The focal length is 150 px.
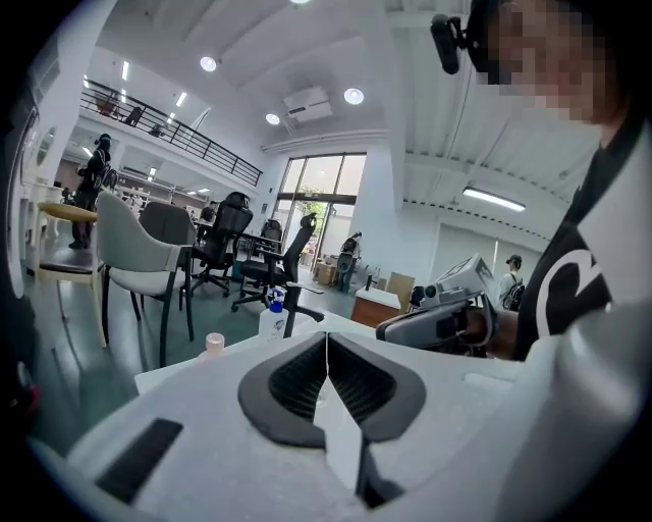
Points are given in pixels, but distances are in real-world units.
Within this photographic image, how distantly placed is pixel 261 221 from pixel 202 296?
556.5cm

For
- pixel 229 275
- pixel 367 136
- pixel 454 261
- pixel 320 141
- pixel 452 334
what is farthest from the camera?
pixel 320 141

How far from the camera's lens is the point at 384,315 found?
49.98 inches

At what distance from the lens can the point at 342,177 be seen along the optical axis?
5.038 meters

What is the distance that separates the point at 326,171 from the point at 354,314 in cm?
549.9

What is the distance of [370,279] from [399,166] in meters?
1.921

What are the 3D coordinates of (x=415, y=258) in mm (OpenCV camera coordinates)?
(2326, -3, 3717)

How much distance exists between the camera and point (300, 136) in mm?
5015

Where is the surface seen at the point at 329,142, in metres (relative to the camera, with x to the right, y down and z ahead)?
(0.111, -4.231, 4.811)

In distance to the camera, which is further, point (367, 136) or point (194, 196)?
point (194, 196)

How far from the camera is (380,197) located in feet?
13.514

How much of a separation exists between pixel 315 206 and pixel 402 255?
3511 millimetres

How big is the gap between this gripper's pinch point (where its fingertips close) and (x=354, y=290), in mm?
3858

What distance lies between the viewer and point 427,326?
123mm

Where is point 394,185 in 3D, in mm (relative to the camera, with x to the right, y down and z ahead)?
(1337, -1444, 2707)

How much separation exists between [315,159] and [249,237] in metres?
5.295

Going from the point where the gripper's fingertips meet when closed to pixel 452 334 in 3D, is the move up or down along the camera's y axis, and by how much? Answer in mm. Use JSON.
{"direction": "down", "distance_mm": 22}

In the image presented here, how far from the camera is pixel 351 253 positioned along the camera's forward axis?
330.2cm

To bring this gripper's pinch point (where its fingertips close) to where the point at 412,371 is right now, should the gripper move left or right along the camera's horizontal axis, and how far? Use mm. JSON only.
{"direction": "right", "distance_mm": 29}

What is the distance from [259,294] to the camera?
156.0 centimetres

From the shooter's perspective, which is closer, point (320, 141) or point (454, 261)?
point (454, 261)

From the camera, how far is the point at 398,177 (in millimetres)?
2437

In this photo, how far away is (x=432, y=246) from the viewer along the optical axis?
356.1cm

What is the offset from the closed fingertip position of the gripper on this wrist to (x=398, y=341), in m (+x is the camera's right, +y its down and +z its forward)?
(0.058, 0.023, 0.014)

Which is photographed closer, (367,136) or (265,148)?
(367,136)

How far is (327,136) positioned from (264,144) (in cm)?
321.2

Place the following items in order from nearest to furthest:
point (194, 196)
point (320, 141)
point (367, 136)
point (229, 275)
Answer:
point (229, 275) → point (367, 136) → point (320, 141) → point (194, 196)
